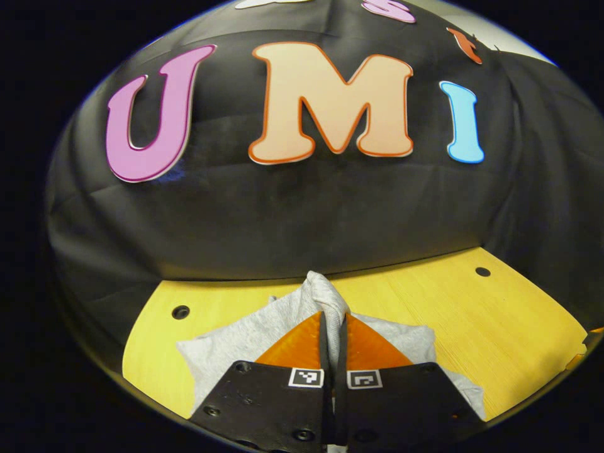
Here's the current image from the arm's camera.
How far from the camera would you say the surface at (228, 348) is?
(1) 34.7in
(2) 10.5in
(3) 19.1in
2
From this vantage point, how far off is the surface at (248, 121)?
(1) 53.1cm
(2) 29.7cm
2
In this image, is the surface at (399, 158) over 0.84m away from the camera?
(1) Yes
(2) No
2
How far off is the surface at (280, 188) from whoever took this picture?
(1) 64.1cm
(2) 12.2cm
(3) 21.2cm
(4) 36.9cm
4
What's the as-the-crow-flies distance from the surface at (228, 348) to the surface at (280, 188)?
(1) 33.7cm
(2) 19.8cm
1
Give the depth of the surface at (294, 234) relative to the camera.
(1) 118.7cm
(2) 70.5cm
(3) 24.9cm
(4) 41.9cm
4
